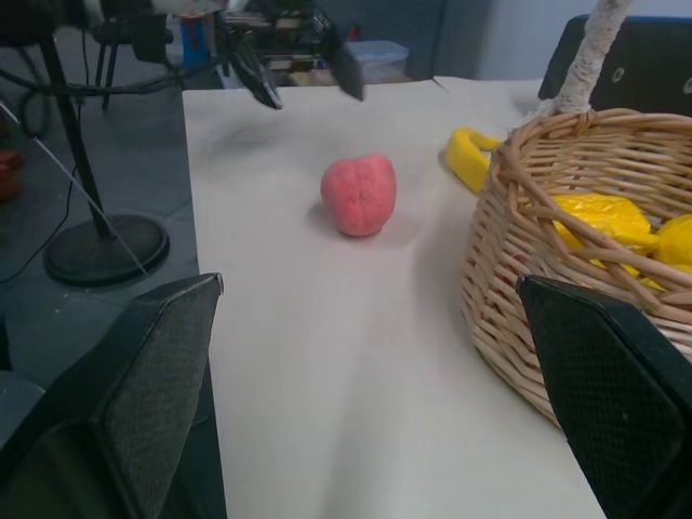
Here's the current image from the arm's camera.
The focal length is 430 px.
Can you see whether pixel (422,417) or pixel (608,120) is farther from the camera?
pixel (608,120)

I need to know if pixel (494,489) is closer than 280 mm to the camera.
yes

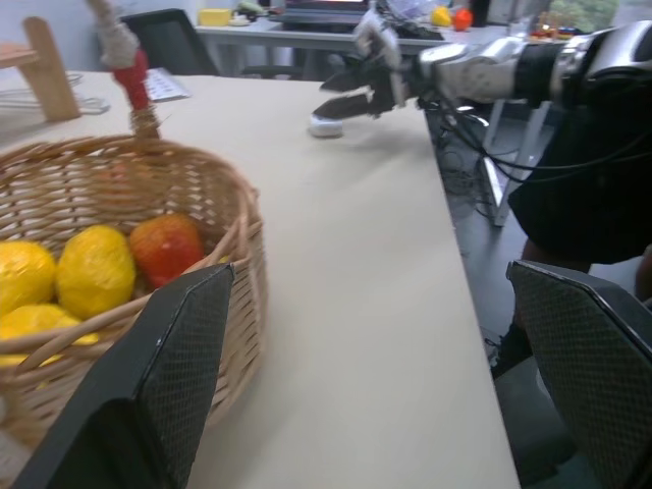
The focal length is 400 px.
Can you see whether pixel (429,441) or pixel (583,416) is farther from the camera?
pixel (429,441)

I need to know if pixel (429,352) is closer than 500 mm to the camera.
yes

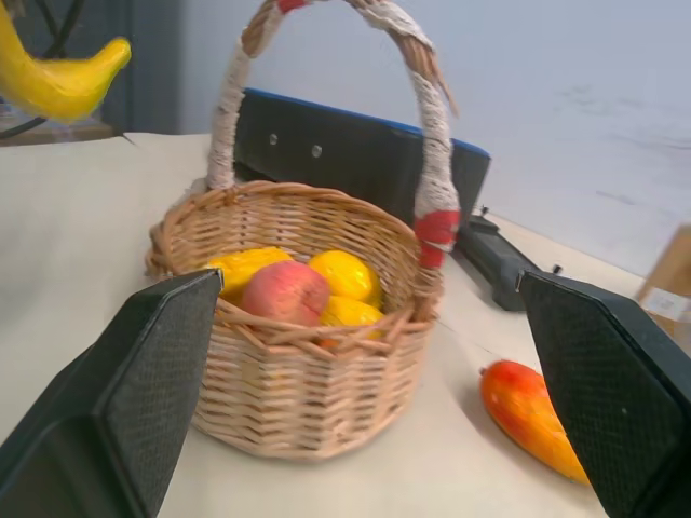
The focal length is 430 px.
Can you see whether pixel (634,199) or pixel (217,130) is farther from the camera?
pixel (634,199)

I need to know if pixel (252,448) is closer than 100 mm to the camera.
no

